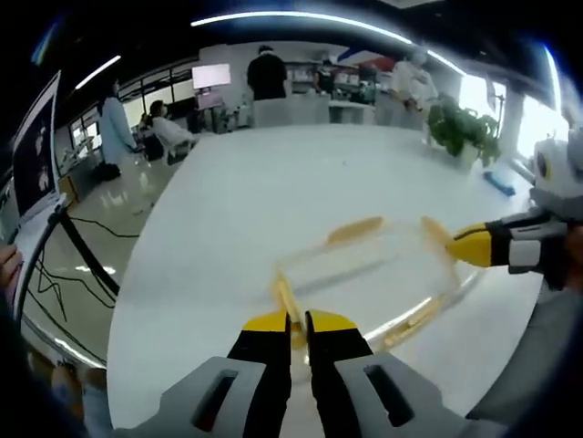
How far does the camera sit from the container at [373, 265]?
0.241 m

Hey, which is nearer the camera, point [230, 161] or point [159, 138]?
point [230, 161]

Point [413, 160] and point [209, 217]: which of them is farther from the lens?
point [413, 160]

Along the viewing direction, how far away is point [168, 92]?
3.441 m

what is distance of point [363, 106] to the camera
2.830 m

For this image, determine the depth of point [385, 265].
0.239 m

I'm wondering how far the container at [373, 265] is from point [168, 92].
5.884 m

